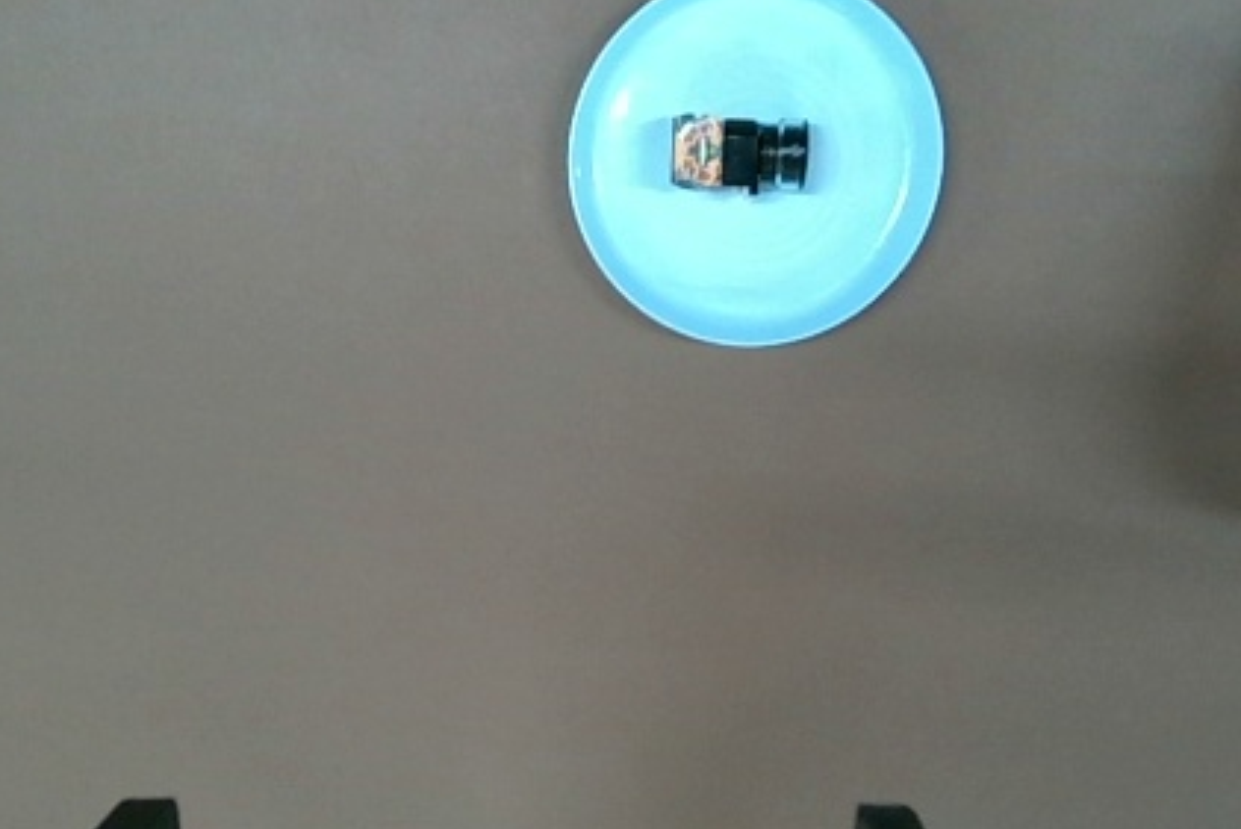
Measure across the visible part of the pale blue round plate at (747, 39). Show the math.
Actual span ≈ 18.5 cm
Edge pixels: (570, 156), (941, 156)
Span in pixels = 941 - 570 = 371 px
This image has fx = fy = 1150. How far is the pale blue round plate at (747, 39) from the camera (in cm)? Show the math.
Distance from the camera = focal length · actual span / span in pixels = 1150 · 18.5 / 371 = 57.3 cm
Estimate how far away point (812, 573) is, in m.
0.634
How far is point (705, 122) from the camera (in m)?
0.556
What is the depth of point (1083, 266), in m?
0.585
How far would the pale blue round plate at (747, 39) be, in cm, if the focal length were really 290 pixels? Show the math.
Distance from the camera = focal length · actual span / span in pixels = 290 · 18.5 / 371 = 14.5 cm
